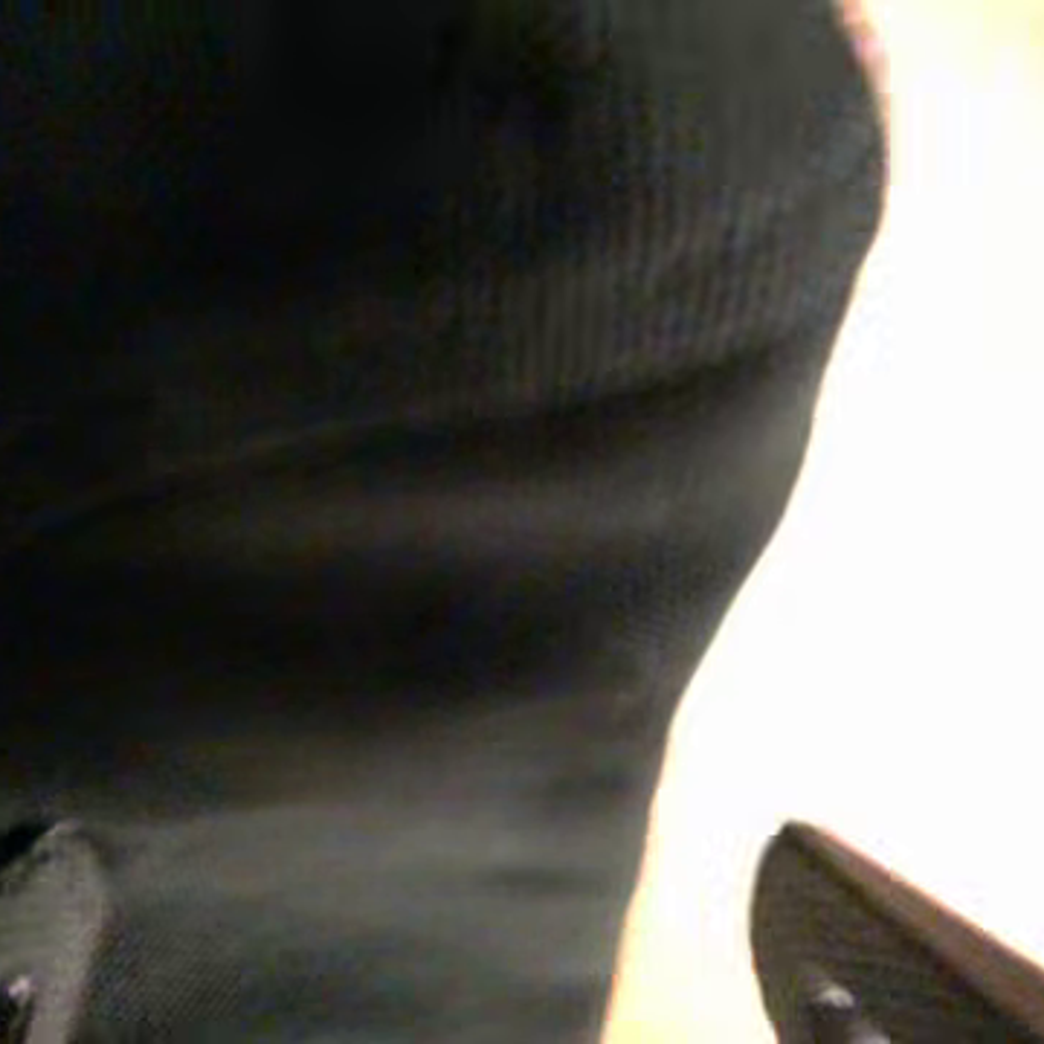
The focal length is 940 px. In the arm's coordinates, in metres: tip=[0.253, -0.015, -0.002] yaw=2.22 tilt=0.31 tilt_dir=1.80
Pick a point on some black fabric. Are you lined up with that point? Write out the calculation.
Black fabric: at (158, 375)
Going straight down, the gripper lands at: (389, 785)
Error right in the image ≈ -0.018 m
Error up in the image ≈ 0.050 m
Image right, in the arm's axes = (cos(yaw), sin(yaw)) = (cos(2.22), sin(2.22)) = (-0.605, 0.797)
Image up, in the arm's axes = (-sin(yaw), cos(yaw)) = (-0.797, -0.605)
Move = error right · image right + error up · image up = -0.018 · (-0.605, 0.797) + 0.050 · (-0.797, -0.605) = (-0.029, -0.045) m
Goal = tip + move = (0.253, -0.015) + (-0.029, -0.045) = (0.224, -0.060) m
Length of the move = √((-0.029)² + (-0.045)²) = 0.054 m
Lined up (within 0.02 m)? 0.054 ≥ 0.02, so no
